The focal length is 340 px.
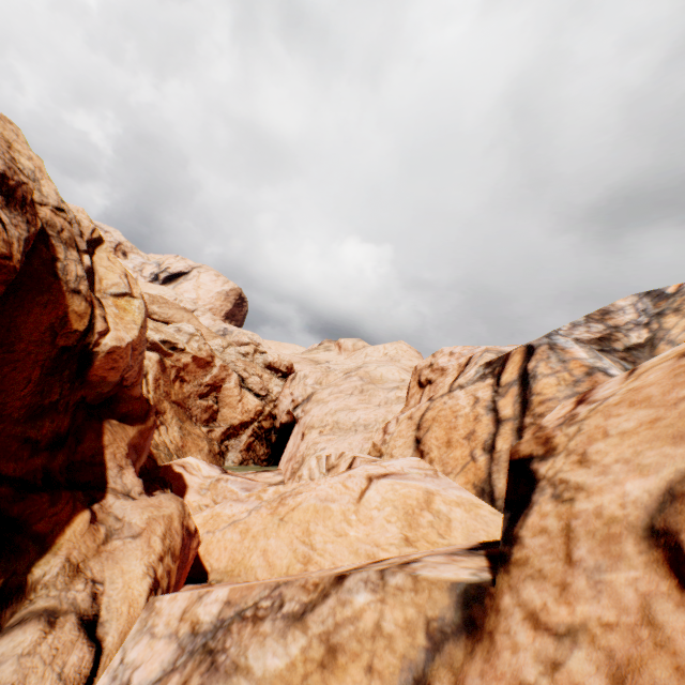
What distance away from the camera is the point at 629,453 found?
154 inches

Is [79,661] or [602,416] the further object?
[79,661]

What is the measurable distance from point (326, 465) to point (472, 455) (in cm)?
777

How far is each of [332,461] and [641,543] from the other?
48.9ft

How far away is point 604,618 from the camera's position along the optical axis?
2955mm

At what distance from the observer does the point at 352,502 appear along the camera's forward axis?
1146 cm

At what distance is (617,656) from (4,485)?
932cm

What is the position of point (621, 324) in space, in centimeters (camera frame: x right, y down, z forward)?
(1033, -65, 1270)

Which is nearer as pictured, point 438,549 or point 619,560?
point 619,560

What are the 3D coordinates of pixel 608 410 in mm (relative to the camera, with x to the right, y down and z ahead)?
(3710, 948, 4777)

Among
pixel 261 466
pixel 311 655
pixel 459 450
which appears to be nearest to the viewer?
pixel 311 655

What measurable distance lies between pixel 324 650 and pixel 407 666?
3.85 feet

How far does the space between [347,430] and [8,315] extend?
15.9 meters

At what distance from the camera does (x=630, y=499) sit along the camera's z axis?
138 inches

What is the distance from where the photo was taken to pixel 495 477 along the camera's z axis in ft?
35.4

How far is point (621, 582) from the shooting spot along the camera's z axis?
9.96 ft

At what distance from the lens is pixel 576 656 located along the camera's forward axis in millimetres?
2930

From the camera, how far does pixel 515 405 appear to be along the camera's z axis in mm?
11953

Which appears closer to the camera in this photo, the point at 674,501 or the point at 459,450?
the point at 674,501

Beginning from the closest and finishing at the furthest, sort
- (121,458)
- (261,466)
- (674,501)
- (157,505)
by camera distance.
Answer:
(674,501) < (157,505) < (121,458) < (261,466)

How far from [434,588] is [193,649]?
3.94m

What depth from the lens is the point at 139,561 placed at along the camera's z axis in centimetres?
751

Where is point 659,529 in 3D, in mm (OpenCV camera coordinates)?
(2848, 1676, 3074)
